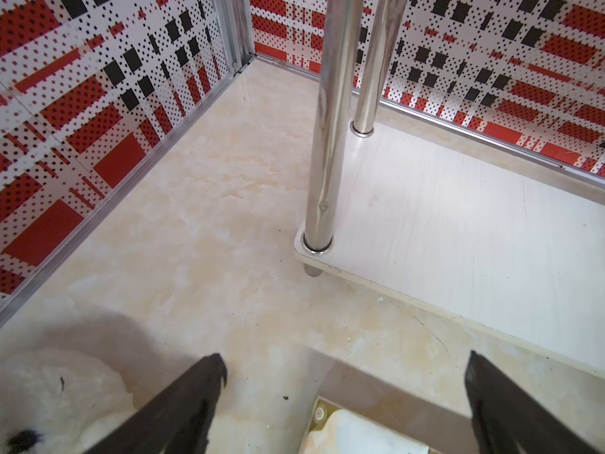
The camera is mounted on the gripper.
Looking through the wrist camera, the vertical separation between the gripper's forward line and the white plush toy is 7.7 cm down.
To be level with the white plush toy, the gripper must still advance 3.4 cm.
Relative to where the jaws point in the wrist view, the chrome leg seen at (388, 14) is 13.9 cm up.
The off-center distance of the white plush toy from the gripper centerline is 18.1 cm to the left.
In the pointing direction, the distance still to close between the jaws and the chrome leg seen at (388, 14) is 20.6 cm.
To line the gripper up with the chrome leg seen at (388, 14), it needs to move 4.1 cm to the right.
